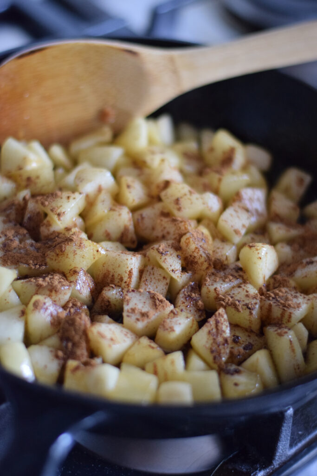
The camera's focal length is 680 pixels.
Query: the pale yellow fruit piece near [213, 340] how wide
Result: 1.3 cm.
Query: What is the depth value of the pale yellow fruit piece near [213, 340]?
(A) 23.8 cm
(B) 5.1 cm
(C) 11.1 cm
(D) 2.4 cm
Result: (A)
